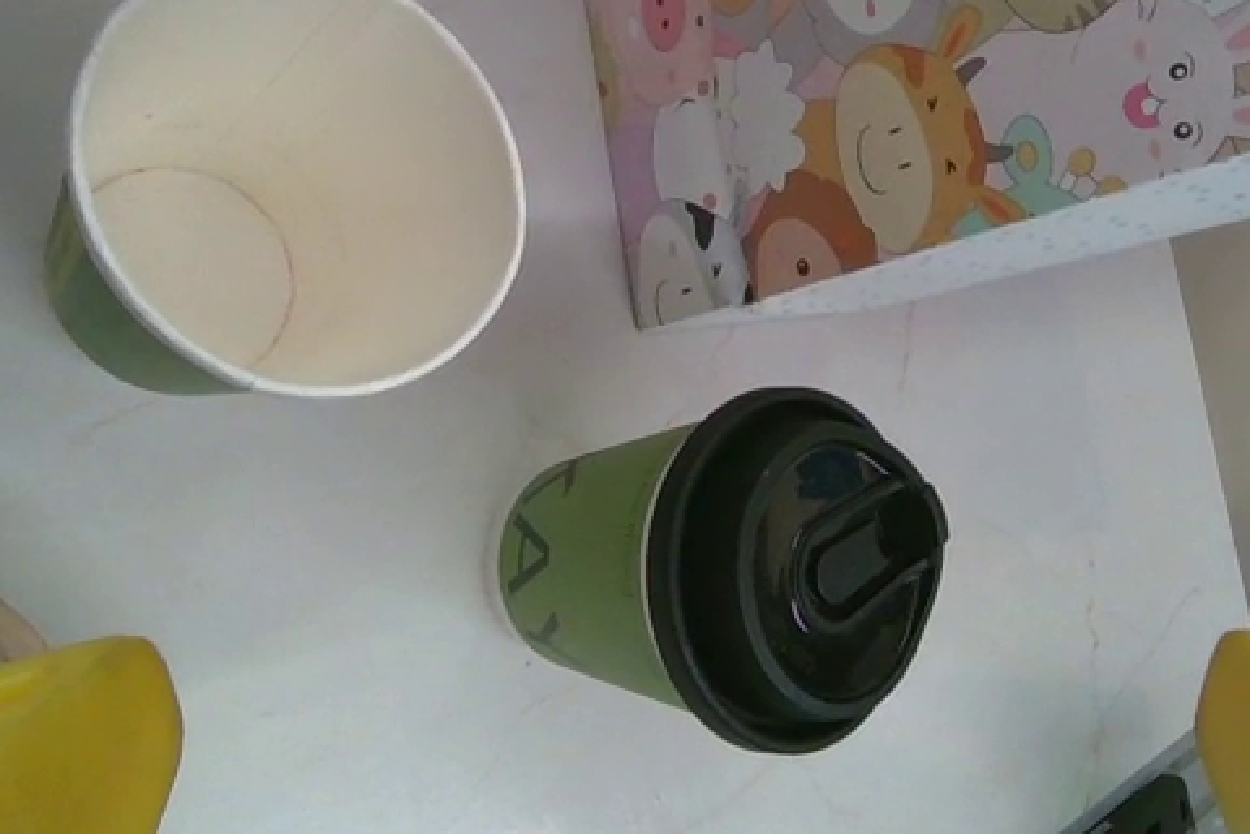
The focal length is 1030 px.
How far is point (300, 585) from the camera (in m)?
0.285
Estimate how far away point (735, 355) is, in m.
0.409
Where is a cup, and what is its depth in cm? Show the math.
Location: (738, 566)
Edges: (658, 700), (800, 389)
Size in the image = √((800 − 658)² + (700 − 389)²) = 342 px
Physical size ≈ 8.3 cm
Distance from the camera = focal length × physical size ÷ size in the image = 1030 × 8.3 ÷ 342 = 25.0 cm
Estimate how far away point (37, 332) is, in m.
0.255
